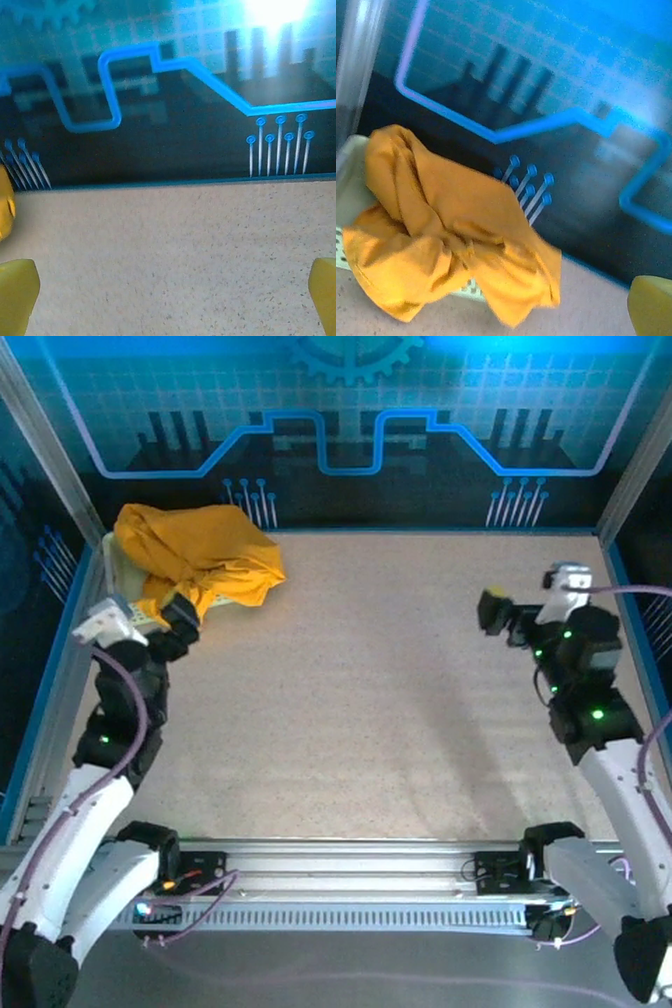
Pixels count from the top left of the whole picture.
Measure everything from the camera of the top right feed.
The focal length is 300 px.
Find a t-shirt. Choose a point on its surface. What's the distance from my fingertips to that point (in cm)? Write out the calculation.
Where the fingertips would meet: at (479, 290), depth ≈ 9.3 cm
T-shirt: at (446, 235), depth ≈ 39.5 cm
Forward = object depth - fingertip depth = 39.5 - 9.3 = 30.2 cm
Right of the fingertips ≈ -4.0 cm
Down from the fingertips ≈ 3.9 cm
Distance = sqrt(forward^2 + right^2 + down^2) = sqrt(30.2^2 + (-4.0)^2 + 3.9^2) = 30.7 cm
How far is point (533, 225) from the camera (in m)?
0.626
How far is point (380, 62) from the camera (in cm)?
54.0
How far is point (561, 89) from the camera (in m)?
0.493
